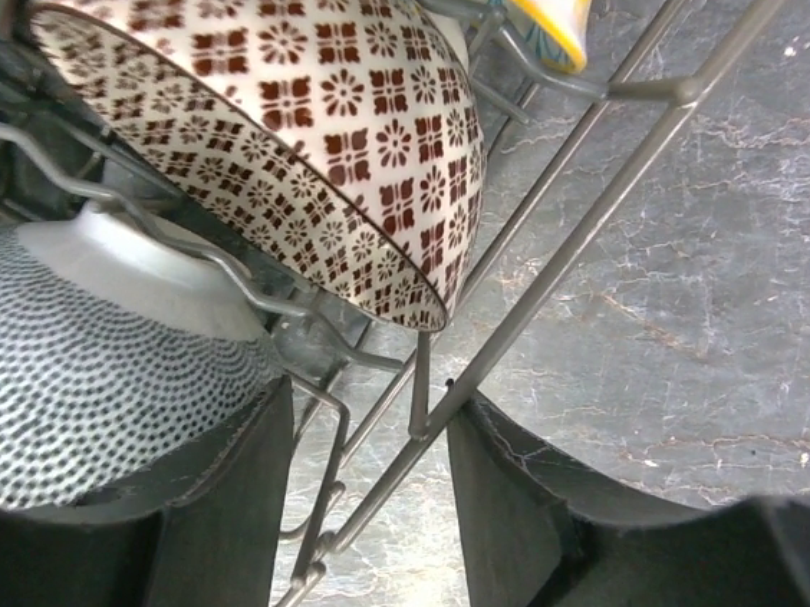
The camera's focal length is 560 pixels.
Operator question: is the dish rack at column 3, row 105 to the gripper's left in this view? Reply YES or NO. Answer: YES
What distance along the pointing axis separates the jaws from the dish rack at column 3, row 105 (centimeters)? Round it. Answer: approx. 10 cm
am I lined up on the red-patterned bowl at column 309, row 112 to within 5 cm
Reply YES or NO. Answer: NO
